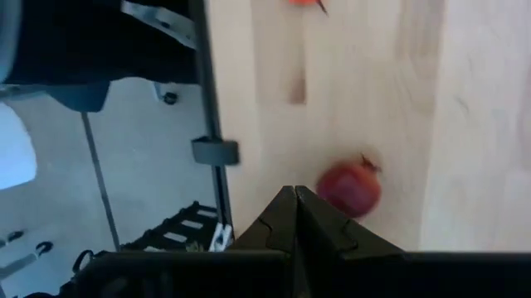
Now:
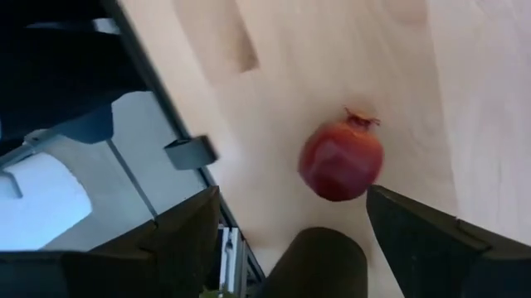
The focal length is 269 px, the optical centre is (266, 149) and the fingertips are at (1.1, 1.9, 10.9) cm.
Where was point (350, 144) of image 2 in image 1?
[362, 181]
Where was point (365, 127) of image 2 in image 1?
[372, 171]
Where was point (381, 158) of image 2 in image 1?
[378, 197]
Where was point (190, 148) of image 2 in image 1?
[218, 148]
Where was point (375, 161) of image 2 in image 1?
[373, 198]
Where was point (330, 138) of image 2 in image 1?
[350, 173]
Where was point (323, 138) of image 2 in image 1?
[344, 172]
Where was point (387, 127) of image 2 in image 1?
[385, 176]
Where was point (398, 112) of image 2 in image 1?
[397, 168]
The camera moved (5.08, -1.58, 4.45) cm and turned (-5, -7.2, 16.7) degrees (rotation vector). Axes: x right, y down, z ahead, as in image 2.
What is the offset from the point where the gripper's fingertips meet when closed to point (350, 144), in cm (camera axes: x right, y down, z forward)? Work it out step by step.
In image 1: (362, 181)
Lens distortion: small
Without the rotation = (362, 181) rotated by (5, 7.2, -16.7) degrees = (404, 123)
Parallax in x = 404 − 350 = 54 px
Pixels from centre = 404 − 266 = 138 px
Depth = (focal length × move right − pixels from centre × move ahead) / parallax = (269 × 5.08 − 138 × 4.45) / 54 = (1366.52 − 614.1) / 54 = 752.42 / 54 = 13.9 cm
Right of the camera = (x − centre x) × depth / focal length = (350 − 266) × 13.9 / 269 = 4.3 cm
Down from the camera = (y − centre y) × depth / focal length = (144 − 149) × 13.9 / 269 = -0.3 cm
From the fingertips = (right, down, depth) − fingertips = (4.3, -0.3, 13.9) − (1.1, 1.9, 10.9) = (3.2, -2.2, 3.0) cm
Is that point where the fingertips would close? no
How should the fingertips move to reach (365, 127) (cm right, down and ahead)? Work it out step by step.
In image 1: (372, 171)
Lens distortion: small
Without the rotation = (372, 171) rotated by (5, 7.2, -16.7) degrees = (412, 110)
Parallax in x = 412 − 365 = 47 px
Pixels from centre = 412 − 266 = 146 px
Depth = (focal length × move right − pixels from centre × move ahead) / parallax = (269 × 5.08 − 146 × 4.45) / 47 = (1366.52 − 649.7) / 47 = 716.82 / 47 = 15.3 cm
Right of the camera = (x − centre x) × depth / focal length = (365 − 266) × 15.3 / 269 = 5.6 cm
Down from the camera = (y − centre y) × depth / focal length = (127 − 149) × 15.3 / 269 = -1.3 cm
From the fingertips = (right, down, depth) − fingertips = (5.6, -1.3, 15.3) − (1.1, 1.9, 10.9) = (4.5, -3.2, 4.4) cm
Is that point where the fingertips would close? no
